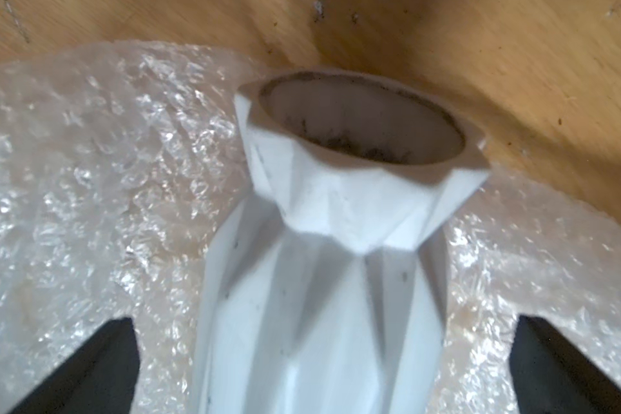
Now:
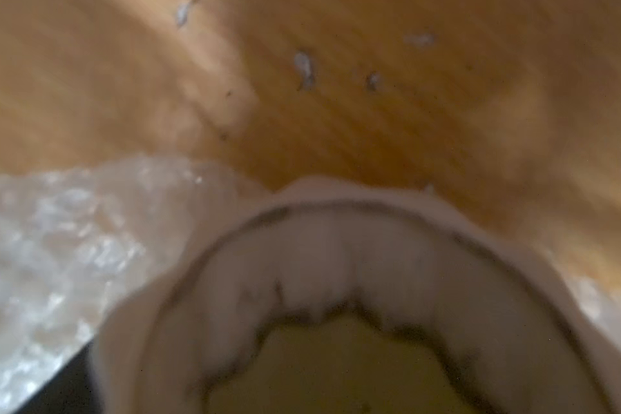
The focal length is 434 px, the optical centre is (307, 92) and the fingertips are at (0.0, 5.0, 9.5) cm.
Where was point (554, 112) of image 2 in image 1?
[450, 38]
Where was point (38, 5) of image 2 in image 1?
out of view
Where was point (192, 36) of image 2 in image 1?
out of view
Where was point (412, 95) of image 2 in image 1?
[376, 26]
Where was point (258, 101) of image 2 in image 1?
[291, 28]
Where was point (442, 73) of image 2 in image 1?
[391, 13]
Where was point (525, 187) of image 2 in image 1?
[438, 84]
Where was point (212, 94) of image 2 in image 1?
[266, 23]
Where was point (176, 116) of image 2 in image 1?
[244, 36]
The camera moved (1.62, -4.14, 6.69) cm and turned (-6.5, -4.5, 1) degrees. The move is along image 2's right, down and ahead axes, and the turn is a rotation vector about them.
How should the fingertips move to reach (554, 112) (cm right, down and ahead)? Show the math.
Same point in image 1: (450, 38)
Lens distortion: small
Without the rotation = (450, 38) rotated by (6.5, 4.5, -1) degrees = (491, -18)
Parallax in y = -18 - 112 = -130 px
Pixels from centre = -18 - 92 = -110 px
Depth = (focal length · move down - pixels from centre · move ahead) / parallax = (434 · (-4.14) - (-110) · 6.69) / (-130) = (-1796.76 - (-735.9)) / (-130) = -1060.86 / (-130) = 8.2 cm
Right of the camera = (x - centre x) · depth / focal length = (554 - 307) · 8.2 / 434 = 4.7 cm
Down from the camera = (y - centre y) · depth / focal length = (112 - 92) · 8.2 / 434 = 0.4 cm
Offset = (right, down, depth) - fingertips = (4.7, 0.4, 8.2) - (0.0, 5.0, 9.5) = (4.7, -4.6, -1.3) cm
Is that point where the fingertips would close? no
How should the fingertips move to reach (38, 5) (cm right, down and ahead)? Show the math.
Same point in image 1: out of view, so can't triangulate
Estimated depth ≈ 8.3 cm
Right of the camera = (x - centre x) · depth / focal length = (38 - 307) · 8.3 / 434 = -5.1 cm
Down from the camera = (y - centre y) · depth / focal length = (5 - 92) · 8.3 / 434 = -1.7 cm
Offset = (right, down, depth) - fingertips = (-5.1, -1.7, 8.3) - (0.0, 5.0, 9.5) = (-5.1, -6.7, -1.2) cm
Is that point where the fingertips would close? no
